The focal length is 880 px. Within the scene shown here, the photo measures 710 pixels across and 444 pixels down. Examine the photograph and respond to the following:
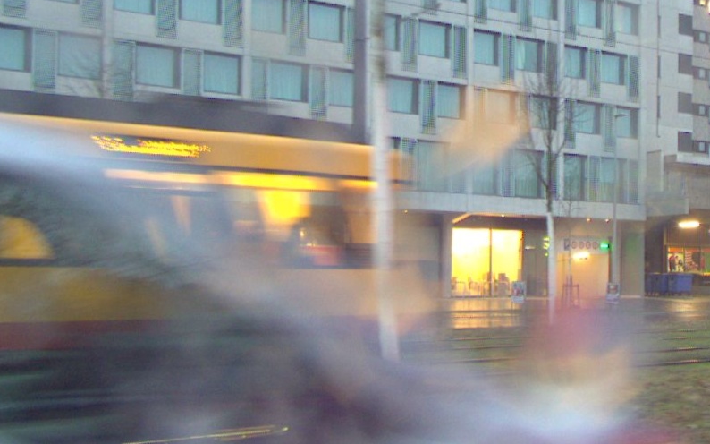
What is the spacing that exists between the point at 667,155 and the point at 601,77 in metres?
12.7

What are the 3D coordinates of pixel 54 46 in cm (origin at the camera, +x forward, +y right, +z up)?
(3603, -1166, 661)

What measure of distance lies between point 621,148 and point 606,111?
2.25 metres

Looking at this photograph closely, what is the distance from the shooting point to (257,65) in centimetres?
3921

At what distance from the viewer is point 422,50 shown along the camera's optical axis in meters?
5.99

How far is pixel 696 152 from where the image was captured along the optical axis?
190 ft

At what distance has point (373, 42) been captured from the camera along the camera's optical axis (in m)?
6.01

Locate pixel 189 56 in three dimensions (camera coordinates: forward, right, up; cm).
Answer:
(3802, -687, 662)

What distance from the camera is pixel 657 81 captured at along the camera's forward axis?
62.1 m

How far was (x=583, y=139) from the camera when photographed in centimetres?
4719

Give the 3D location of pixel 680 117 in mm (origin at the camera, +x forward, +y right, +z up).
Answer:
(63090, 23893, 7339)

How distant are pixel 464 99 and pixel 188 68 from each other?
45.0 ft

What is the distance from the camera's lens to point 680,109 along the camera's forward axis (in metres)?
62.9

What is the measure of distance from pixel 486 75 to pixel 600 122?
7.79m

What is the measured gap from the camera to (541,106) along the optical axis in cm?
2017

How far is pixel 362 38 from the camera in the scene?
5.99 metres

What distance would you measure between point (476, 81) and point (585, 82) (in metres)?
7.26
